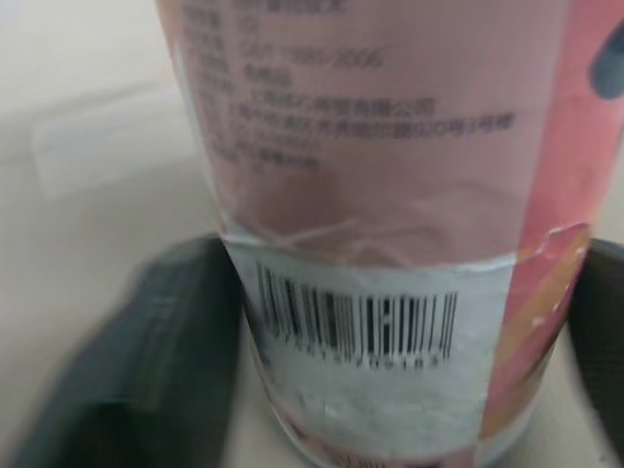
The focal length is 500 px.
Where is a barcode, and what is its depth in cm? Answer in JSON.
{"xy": [375, 327], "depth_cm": 6.3}
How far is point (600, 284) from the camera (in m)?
0.076
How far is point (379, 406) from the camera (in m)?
0.071
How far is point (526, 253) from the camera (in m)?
0.061
